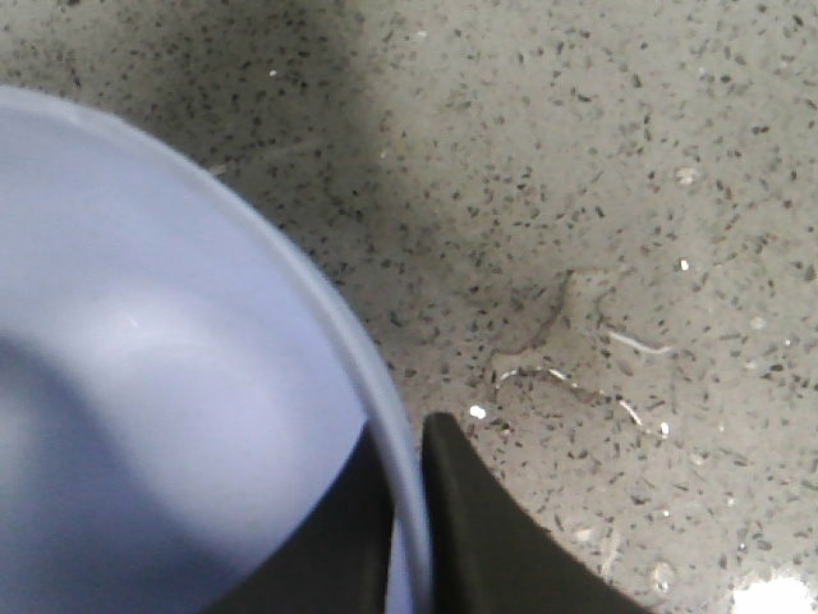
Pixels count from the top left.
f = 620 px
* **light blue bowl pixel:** [154, 383]
